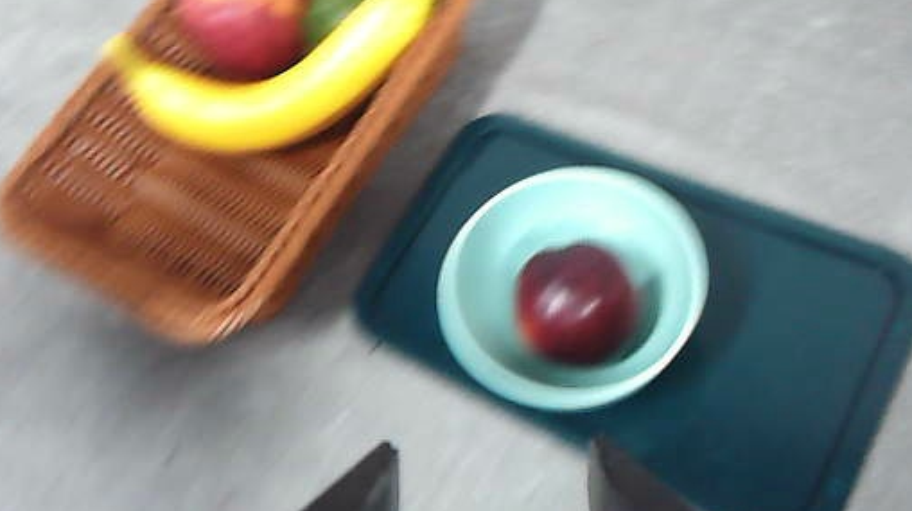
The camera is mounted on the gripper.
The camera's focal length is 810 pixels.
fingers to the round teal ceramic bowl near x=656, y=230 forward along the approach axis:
26.5 cm
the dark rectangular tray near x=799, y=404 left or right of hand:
right
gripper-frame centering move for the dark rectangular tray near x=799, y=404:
14.5 cm right and 12.3 cm down
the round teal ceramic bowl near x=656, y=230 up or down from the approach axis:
down
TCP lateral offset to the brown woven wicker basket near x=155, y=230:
20.2 cm left
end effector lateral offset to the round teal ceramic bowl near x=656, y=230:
7.9 cm right
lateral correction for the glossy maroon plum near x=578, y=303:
right
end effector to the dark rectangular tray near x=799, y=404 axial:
22.9 cm
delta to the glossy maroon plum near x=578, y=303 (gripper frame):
4.0 cm right, 7.2 cm down and 23.0 cm forward
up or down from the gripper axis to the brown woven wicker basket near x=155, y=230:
down
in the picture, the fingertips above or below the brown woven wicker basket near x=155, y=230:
below
